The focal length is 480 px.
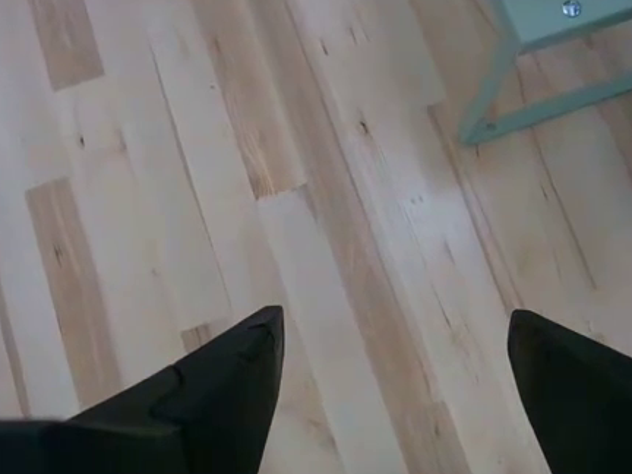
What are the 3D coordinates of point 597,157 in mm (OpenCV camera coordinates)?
(225, -64, 362)

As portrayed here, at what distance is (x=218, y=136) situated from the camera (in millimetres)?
397

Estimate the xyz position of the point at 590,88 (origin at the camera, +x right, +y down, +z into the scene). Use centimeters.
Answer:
(22.5, -12.2, 37.2)

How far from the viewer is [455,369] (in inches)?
13.55

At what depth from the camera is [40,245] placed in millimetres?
396

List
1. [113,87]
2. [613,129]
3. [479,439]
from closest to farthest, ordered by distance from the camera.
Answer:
[479,439] → [613,129] → [113,87]

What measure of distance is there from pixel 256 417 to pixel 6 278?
386 mm

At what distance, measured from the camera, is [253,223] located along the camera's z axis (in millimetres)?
381

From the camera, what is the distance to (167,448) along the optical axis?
2.16 inches

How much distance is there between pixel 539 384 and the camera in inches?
3.38

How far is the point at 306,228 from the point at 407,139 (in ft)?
0.357

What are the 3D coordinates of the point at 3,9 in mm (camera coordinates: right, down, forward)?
(-271, -198, 436)

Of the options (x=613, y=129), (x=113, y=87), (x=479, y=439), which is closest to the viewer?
(x=479, y=439)

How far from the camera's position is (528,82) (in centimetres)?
37.9

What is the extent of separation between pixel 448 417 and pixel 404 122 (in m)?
0.232

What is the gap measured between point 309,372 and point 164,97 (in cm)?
25.5

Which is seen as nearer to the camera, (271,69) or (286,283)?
(286,283)

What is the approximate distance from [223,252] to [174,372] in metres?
0.309

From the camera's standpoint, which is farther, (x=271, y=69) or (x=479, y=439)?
(x=271, y=69)

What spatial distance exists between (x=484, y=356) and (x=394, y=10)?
0.293 meters

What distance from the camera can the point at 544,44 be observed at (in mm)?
233

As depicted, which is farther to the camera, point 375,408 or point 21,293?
point 21,293

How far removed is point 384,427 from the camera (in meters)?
0.342
